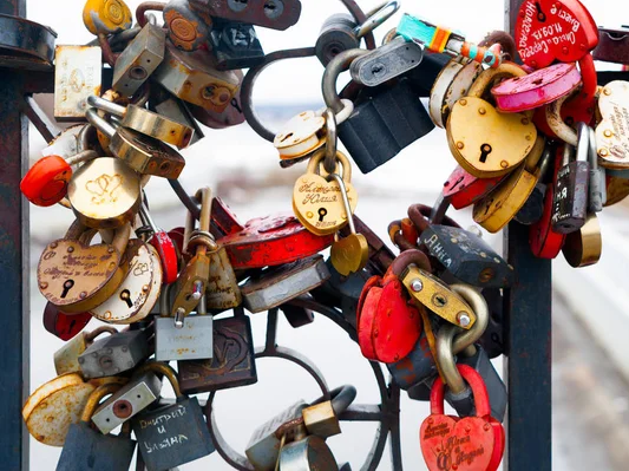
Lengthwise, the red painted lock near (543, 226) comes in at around 3 in.
